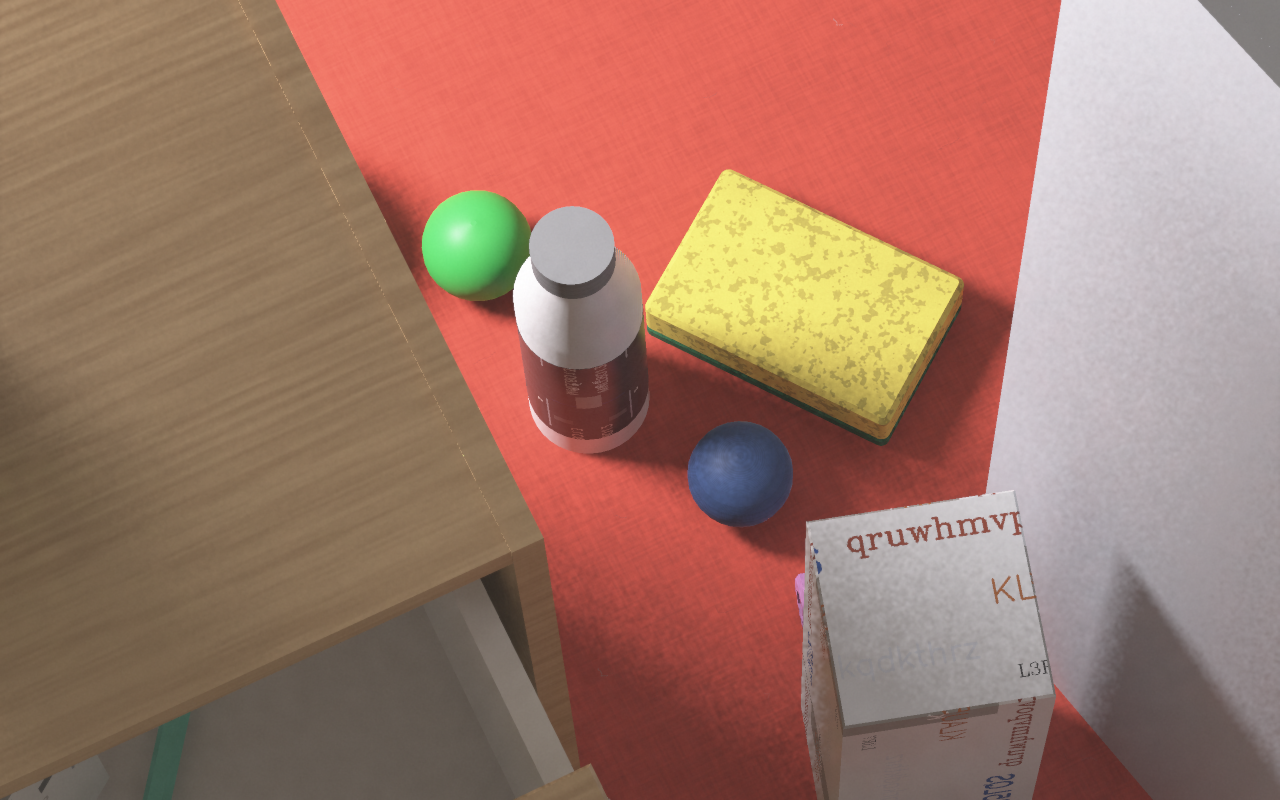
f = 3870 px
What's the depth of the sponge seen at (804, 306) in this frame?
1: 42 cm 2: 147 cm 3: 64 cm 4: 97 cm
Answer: 2
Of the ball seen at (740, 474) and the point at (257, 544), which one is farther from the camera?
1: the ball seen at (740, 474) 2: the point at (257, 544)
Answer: 1
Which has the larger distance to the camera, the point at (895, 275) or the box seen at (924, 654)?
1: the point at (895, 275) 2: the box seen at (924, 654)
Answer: 1
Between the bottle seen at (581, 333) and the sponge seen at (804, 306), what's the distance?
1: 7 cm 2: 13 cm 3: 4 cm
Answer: 2
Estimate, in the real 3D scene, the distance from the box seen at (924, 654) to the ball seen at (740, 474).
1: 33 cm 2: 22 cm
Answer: 2
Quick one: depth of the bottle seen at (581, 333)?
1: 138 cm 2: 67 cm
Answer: 1
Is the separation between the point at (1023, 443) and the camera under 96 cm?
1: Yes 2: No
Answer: 2
